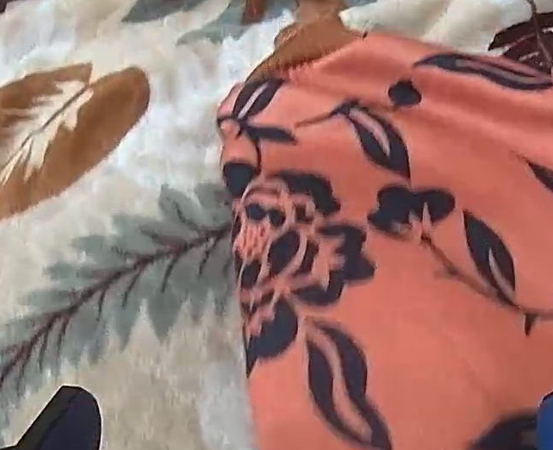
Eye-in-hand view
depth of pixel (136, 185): 241 millimetres
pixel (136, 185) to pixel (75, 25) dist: 150 millimetres
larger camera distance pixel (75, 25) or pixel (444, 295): pixel (75, 25)
